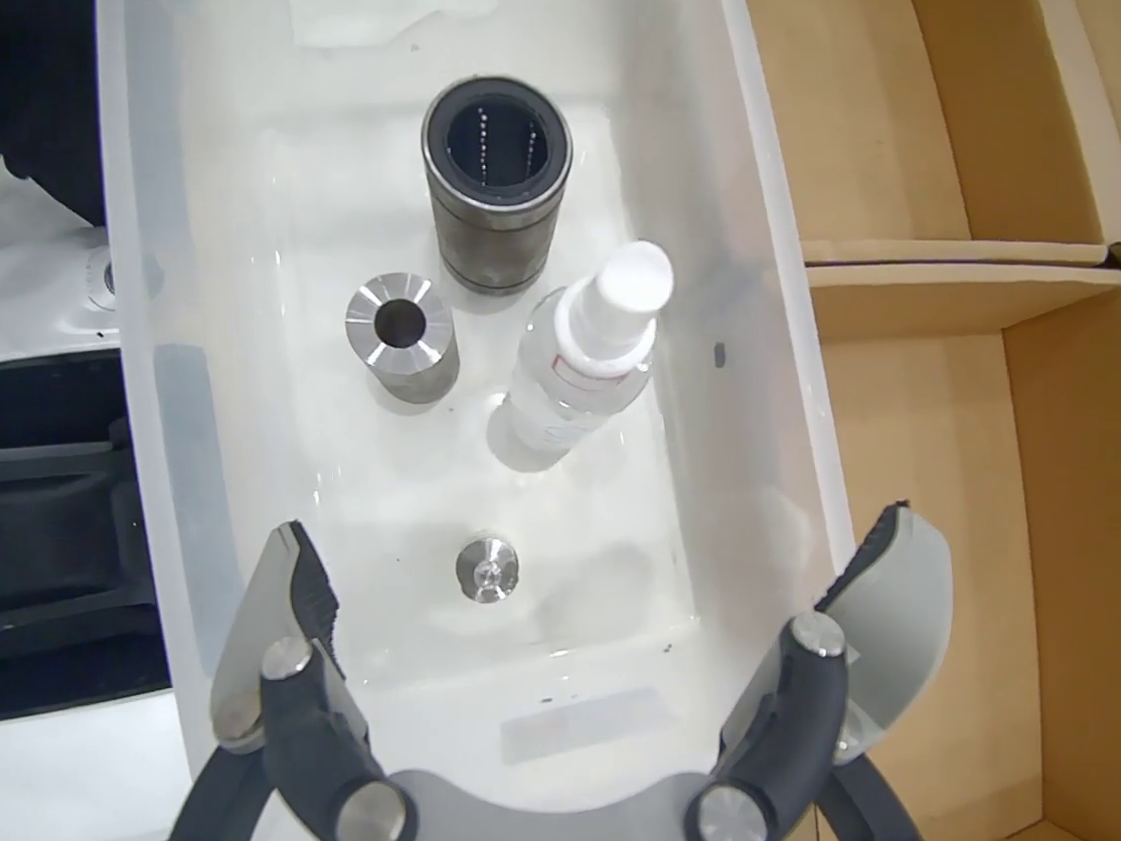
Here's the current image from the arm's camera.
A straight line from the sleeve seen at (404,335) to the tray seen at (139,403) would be 9 cm long.
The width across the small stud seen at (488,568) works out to 3 cm.
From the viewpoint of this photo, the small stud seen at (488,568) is 22 cm away.
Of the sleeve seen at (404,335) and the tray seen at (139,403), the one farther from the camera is the sleeve.
